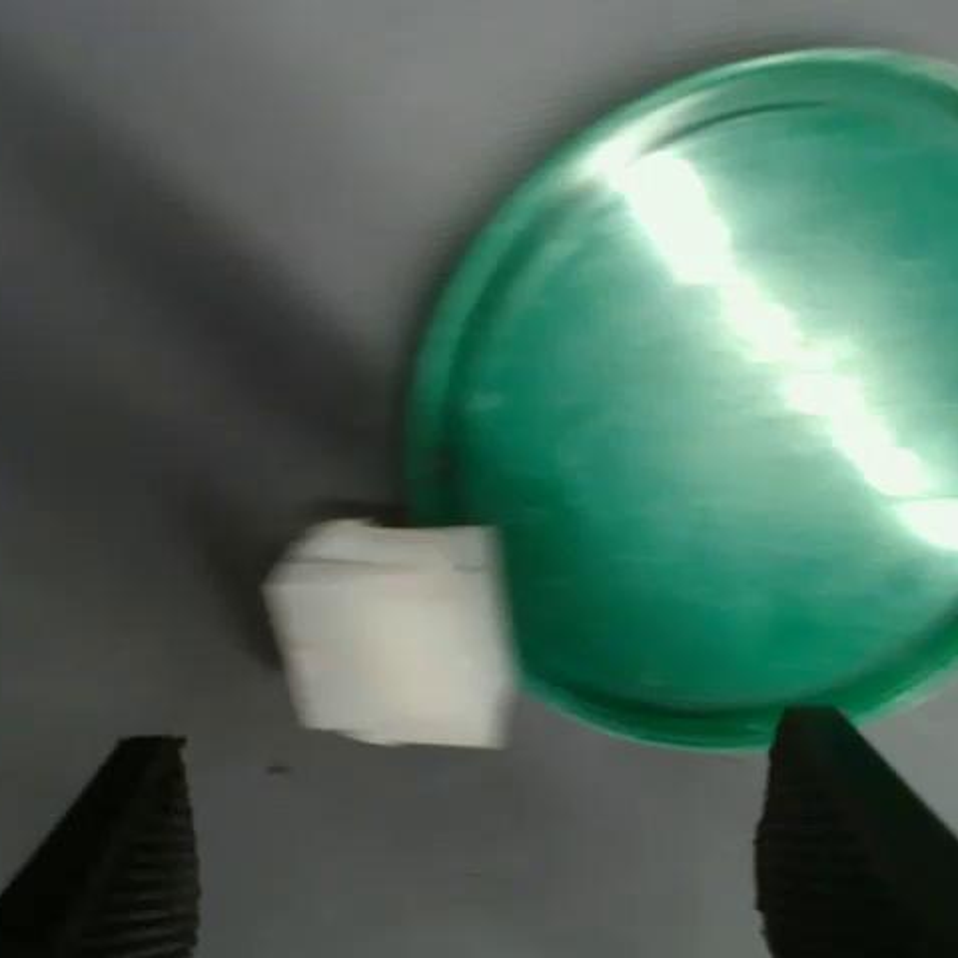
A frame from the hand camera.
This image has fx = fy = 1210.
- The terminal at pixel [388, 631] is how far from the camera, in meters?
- 0.143 m
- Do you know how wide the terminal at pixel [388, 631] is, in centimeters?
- 3.0 cm
